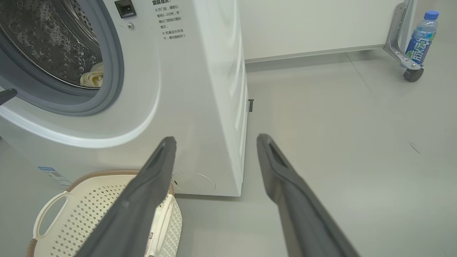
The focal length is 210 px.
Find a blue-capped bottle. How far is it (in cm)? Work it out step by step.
Position in the image: (424, 33)
Endpoints: (414, 31), (432, 39)
Apparent span = √((432 - 414)² + (39 - 31)²) = 20 px
Physical span ≈ 7.0 cm
Distance = focal length × physical span / apparent span = 210 × 7.0 / 20 = 73.5 cm
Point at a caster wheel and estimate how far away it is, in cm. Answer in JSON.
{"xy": [411, 74], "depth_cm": 71.9}
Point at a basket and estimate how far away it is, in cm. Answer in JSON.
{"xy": [93, 192], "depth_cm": 51.9}
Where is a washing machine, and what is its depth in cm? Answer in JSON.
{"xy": [110, 40], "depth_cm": 28.4}
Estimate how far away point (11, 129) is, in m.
0.461
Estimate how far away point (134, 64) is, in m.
0.308
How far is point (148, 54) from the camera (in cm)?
29.2
